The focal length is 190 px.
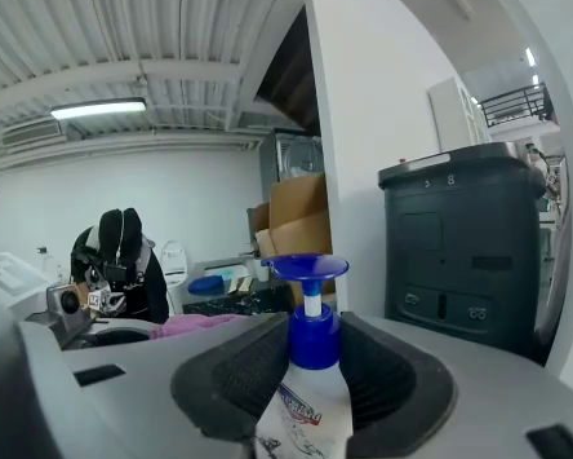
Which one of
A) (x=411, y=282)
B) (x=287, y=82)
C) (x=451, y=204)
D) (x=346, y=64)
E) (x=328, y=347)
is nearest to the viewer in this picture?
(x=328, y=347)

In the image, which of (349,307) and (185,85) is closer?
(349,307)

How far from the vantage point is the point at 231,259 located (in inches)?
70.12

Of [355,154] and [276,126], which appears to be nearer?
[355,154]

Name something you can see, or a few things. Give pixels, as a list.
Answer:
- soap dispenser (309, 411)

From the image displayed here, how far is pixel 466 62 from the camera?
2.375m

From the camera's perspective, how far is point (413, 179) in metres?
0.552

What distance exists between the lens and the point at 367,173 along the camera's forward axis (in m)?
0.896

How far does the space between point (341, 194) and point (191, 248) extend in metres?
2.932

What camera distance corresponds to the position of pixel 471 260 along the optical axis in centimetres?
41.5

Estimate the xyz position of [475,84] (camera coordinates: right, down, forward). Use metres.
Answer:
(4.382, -3.435, 2.638)

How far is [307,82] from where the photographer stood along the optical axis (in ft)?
5.776

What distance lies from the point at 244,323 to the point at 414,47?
2440mm

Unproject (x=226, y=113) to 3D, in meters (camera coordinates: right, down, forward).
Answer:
(-0.859, -1.572, 2.413)

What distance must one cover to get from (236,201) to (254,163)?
75.7 cm

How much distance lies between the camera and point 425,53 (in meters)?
1.272

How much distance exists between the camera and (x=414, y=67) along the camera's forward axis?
114.4cm

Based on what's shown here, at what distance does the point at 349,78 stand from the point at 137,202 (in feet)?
10.985
